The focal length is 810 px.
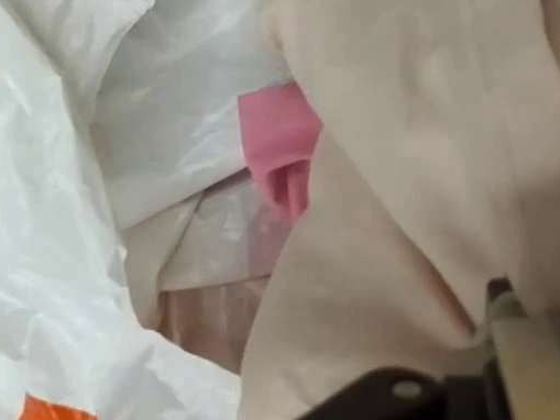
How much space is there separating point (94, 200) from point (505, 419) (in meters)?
0.23

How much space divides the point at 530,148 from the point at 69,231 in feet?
0.69

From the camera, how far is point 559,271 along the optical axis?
0.457ft

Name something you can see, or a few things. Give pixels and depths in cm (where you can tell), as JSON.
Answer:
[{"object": "bag", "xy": [9, 152], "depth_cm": 31.0}, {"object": "peach clothing", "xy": [418, 22]}]

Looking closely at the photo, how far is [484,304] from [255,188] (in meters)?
0.20

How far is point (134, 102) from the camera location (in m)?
0.33

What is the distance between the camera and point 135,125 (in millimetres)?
334

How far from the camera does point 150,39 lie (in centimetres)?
32.6

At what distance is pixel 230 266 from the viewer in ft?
1.17

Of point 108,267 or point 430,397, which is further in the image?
point 108,267

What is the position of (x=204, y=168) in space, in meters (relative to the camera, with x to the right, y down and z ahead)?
(-0.029, -0.016, 0.328)

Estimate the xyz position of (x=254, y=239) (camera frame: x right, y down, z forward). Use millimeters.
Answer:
(-10, 13, 350)

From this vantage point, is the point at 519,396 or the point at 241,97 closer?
the point at 519,396

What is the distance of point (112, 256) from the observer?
315 mm

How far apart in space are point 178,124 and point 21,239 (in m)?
0.07

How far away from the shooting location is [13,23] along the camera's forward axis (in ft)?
0.98

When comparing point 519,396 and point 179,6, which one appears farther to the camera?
point 179,6

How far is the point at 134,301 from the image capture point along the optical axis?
1.061ft
